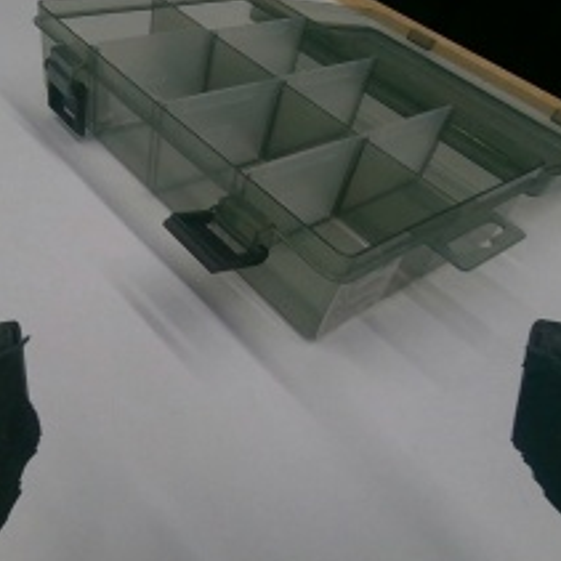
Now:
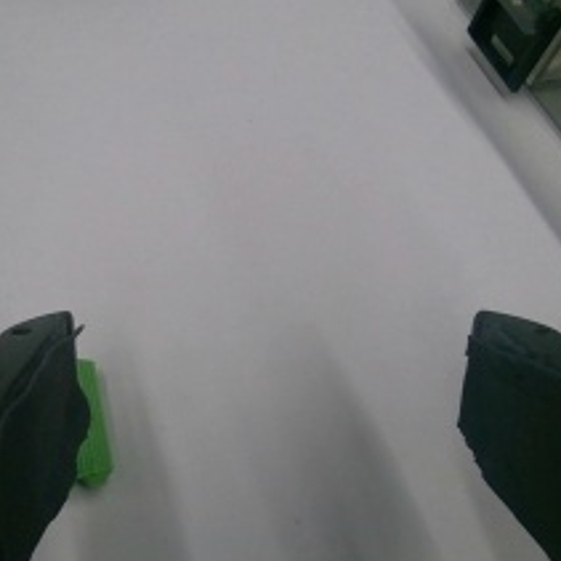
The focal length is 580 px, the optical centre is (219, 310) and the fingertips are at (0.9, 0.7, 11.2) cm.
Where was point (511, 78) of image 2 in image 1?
[76, 127]
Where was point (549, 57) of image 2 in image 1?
[90, 110]
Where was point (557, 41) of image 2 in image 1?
[89, 100]
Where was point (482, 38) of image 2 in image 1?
[59, 109]
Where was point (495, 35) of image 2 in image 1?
[64, 106]
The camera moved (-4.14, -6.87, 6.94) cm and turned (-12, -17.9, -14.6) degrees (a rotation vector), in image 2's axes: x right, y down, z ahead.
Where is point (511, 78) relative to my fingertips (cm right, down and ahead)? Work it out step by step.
Match in image 1: (76, 127)
Lens distortion: small
With the camera's turn undone = (76, 127) rotated by (12, 17.9, 14.6) degrees = (325, -24)
Shift in x = 325 − 511 = -186 px
Pixels from centre = 325 − 219 = 106 px
Depth = (focal length × move right − pixels from centre × move ahead) ÷ shift = (580 × (-4.14) − 106 × 6.94) ÷ (-186) = (-2401.2 − 735.64) ÷ (-186) = -3136.84 ÷ (-186) = 16.9 cm
Right of the camera = (x − centre x) × depth ÷ focal length = (511 − 219) × 16.9 ÷ 580 = 8.5 cm
Down from the camera = (y − centre y) × depth ÷ focal length = (78 − 310) × 16.9 ÷ 580 = -6.8 cm
From the fingertips = (right, down, depth) − fingertips = (8.5, -6.8, 16.9) − (0.9, 0.7, 11.2) = (7.6, -7.5, 5.7) cm
Between the fingers? no
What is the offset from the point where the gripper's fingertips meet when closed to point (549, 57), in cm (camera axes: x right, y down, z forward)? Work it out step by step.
Match in image 1: (90, 110)
Lens distortion: small
With the camera's turn undone = (90, 110) rotated by (12, 17.9, 14.6) degrees = (345, -42)
Shift in x = 345 − 549 = -204 px
Pixels from centre = 345 − 219 = 126 px
Depth = (focal length × move right − pixels from centre × move ahead) ÷ shift = (580 × (-4.14) − 126 × 6.94) ÷ (-204) = (-2401.2 − 874.44) ÷ (-204) = -3275.64 ÷ (-204) = 16.1 cm
Right of the camera ≈ 9.3 cm
Down from the camera ≈ -7.1 cm
From the fingertips = (right, down, depth) − fingertips = (9.3, -7.1, 16.1) − (0.9, 0.7, 11.2) = (8.4, -7.8, 4.9) cm
Between the fingers? no
